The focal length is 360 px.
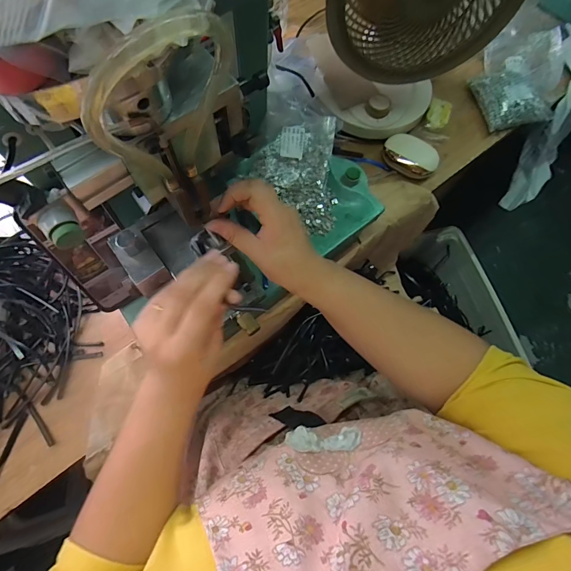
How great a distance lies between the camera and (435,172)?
1.963 feet

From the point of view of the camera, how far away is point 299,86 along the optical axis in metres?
0.593

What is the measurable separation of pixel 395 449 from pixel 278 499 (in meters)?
0.094

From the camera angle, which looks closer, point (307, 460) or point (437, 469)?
point (437, 469)

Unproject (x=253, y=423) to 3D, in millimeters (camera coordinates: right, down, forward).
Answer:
(-44, 178, 493)

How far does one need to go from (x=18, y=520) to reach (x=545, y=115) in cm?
126.5

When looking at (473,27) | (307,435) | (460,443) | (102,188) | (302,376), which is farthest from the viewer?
(302,376)

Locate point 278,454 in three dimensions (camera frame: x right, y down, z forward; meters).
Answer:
(-0.007, 0.142, 0.322)

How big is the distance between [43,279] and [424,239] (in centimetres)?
96.6

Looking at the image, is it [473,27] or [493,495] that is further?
[473,27]

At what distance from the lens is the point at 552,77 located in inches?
25.78

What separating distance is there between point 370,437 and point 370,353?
8.2 cm

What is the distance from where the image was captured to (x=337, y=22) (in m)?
0.424

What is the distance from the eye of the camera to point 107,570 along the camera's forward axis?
28.7cm

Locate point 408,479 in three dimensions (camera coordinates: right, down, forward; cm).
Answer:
(8.3, 13.1, 26.7)

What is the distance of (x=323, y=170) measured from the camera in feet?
1.637

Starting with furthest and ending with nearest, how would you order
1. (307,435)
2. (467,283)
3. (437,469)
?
(467,283) → (307,435) → (437,469)

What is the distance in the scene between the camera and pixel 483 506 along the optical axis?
0.235 m

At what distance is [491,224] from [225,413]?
136.8 centimetres

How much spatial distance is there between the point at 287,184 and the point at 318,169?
50 millimetres

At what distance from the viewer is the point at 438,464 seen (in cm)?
27.0

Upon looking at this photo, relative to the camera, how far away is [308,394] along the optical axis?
56.3 cm
